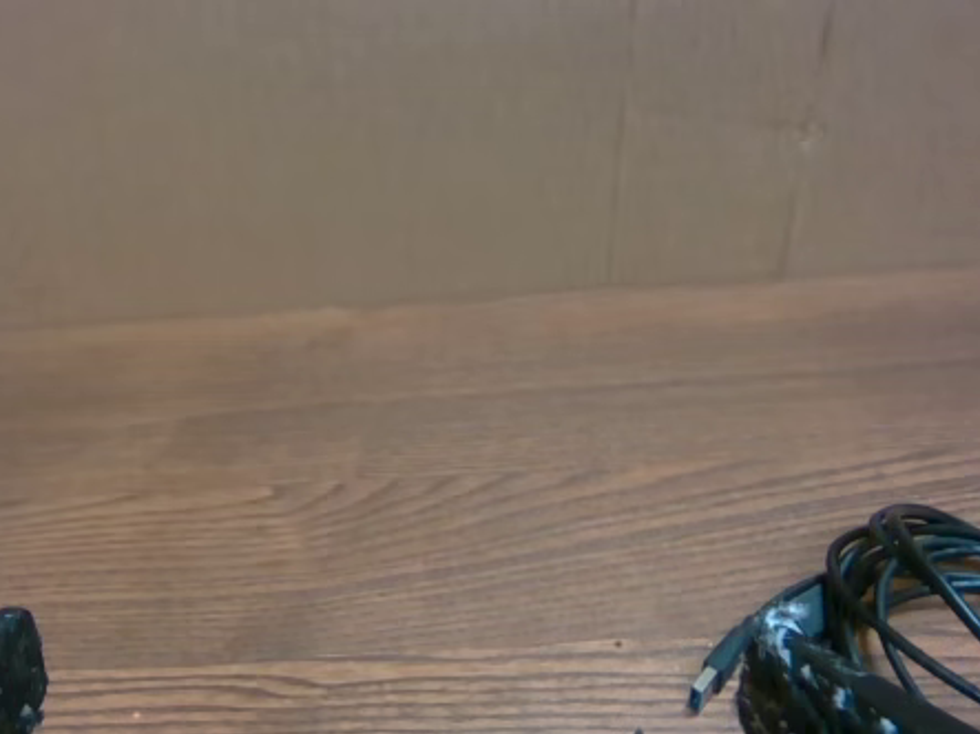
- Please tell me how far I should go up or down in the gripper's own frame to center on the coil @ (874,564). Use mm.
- 117 millimeters down.
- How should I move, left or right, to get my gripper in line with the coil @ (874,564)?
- Right.
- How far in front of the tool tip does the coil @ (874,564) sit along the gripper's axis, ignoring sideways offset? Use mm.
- 163 millimeters.
